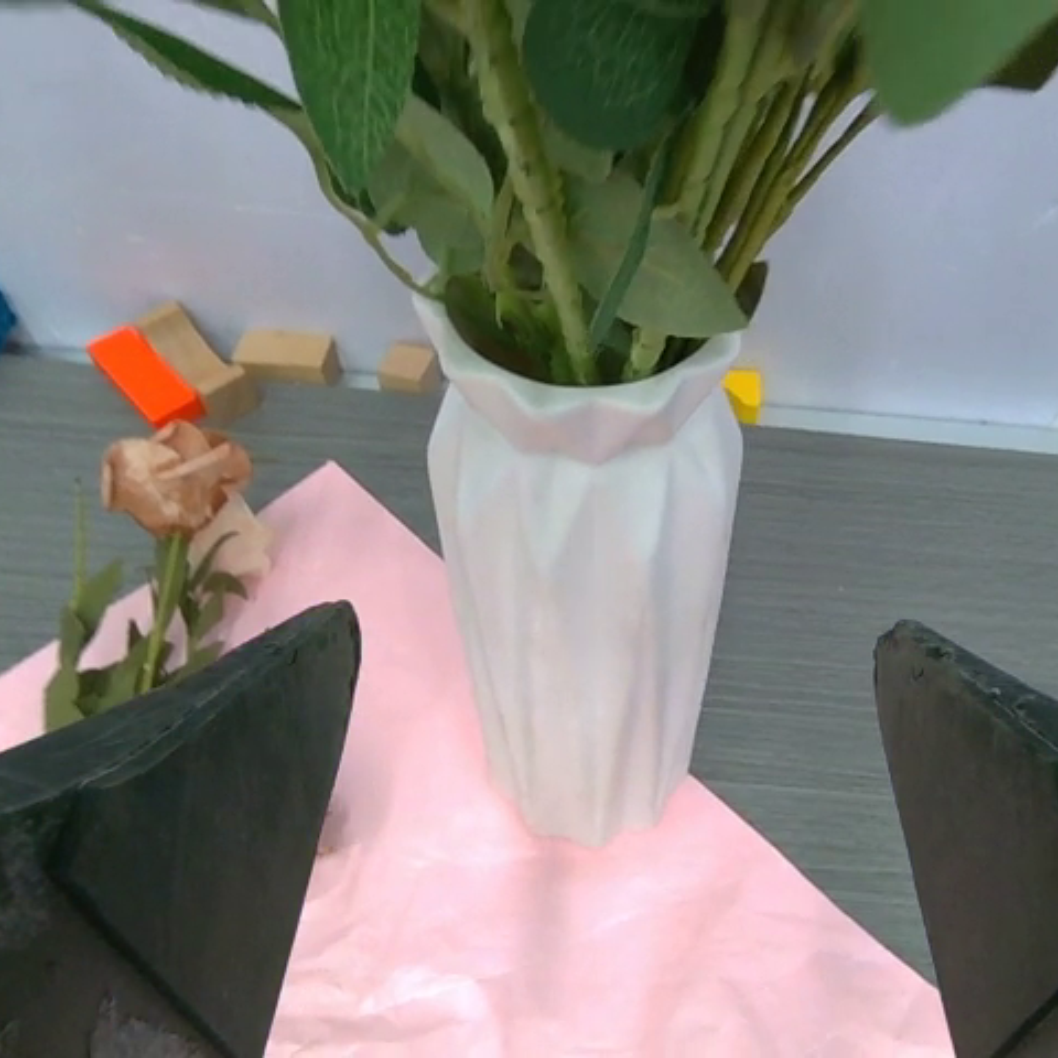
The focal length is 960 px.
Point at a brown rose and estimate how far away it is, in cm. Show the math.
Pixel: (173, 474)
Edge pixels: (144, 527), (198, 428)
Apparent size = √((198 − 144)² + (527 − 428)²) = 113 px
Actual size ≈ 4.2 cm
Depth = focal length × actual size / apparent size = 960 × 4.2 / 113 = 35.7 cm
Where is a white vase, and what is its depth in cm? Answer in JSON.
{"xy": [580, 474], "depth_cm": 20.4}
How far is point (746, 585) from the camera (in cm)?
44.3
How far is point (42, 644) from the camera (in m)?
0.410
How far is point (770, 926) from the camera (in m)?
0.350
